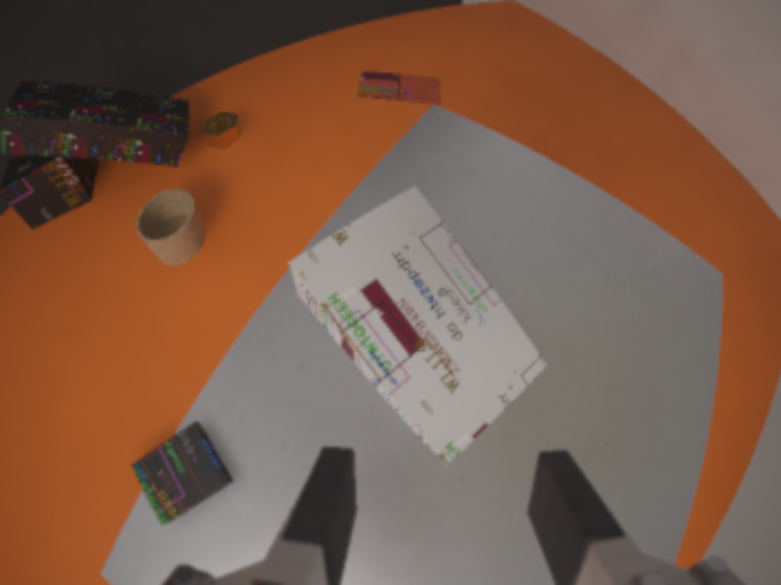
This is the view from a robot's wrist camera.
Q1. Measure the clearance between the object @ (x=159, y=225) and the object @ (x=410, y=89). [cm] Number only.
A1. 20.1

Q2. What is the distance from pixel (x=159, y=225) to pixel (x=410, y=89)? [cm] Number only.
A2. 27.9

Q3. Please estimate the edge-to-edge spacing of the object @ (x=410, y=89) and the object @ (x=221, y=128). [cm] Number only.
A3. 12.0

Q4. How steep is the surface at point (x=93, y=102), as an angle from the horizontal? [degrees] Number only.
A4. 34

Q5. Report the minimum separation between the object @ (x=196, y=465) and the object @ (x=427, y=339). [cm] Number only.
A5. 10.2

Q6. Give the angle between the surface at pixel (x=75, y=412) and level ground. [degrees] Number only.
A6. 0

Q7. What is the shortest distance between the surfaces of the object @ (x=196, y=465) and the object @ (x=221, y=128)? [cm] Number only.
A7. 23.8

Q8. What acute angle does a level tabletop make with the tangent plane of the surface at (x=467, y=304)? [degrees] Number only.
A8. 16

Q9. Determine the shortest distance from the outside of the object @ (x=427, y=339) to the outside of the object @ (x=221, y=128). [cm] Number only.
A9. 17.0

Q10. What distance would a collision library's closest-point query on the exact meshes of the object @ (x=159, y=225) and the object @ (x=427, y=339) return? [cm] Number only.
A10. 8.7

